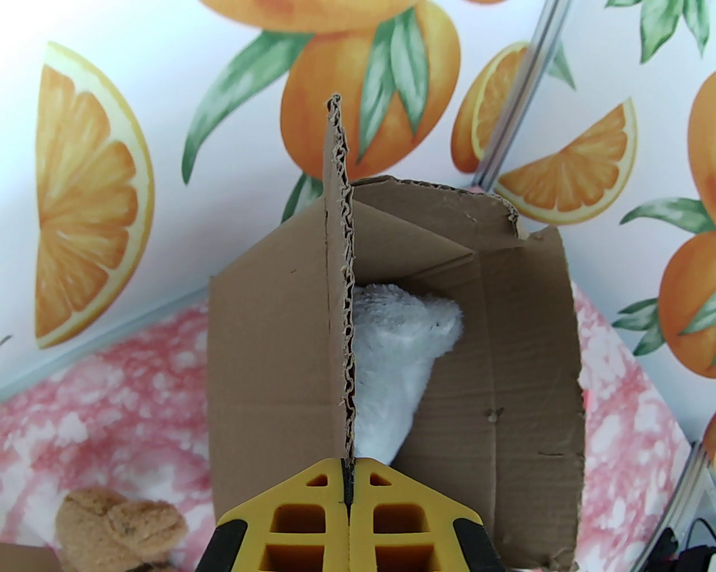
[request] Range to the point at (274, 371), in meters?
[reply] 0.155 m.
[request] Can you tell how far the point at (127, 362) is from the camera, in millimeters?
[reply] 392 mm.
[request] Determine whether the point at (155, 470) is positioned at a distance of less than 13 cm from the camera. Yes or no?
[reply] No.
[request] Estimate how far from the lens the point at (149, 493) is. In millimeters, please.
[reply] 311 mm.
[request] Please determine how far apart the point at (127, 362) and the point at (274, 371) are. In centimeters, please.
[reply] 33.9 cm.
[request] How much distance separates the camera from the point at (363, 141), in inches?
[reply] 17.9 in.
